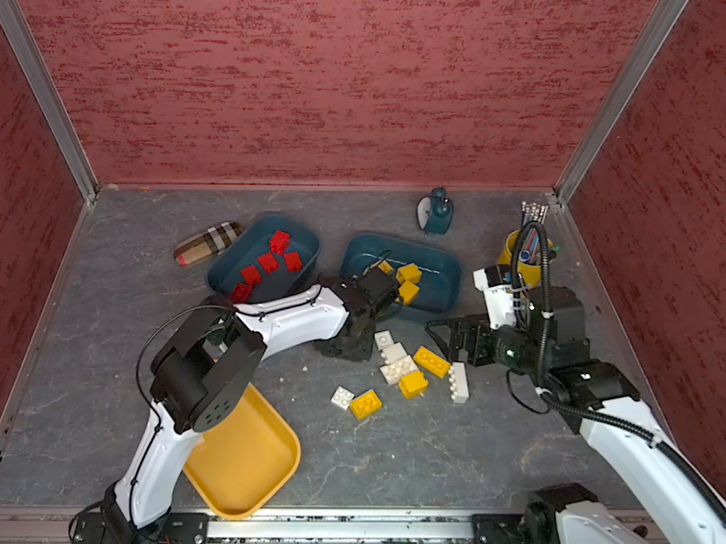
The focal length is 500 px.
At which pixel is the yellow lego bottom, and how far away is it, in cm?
(364, 405), 88.8 cm
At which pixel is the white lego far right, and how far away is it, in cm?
(457, 377), 90.5 cm
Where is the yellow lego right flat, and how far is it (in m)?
(441, 367), 0.941 m
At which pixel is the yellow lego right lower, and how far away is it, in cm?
(415, 384), 90.1 cm
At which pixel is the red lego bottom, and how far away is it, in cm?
(280, 242), 111.0 cm
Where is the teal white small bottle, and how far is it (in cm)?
(434, 210), 110.2 cm
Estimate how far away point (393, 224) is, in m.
1.18
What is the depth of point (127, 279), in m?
1.07
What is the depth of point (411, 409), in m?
0.89
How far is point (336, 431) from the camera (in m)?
0.87
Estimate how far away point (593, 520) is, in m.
0.61
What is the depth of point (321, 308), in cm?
65.7
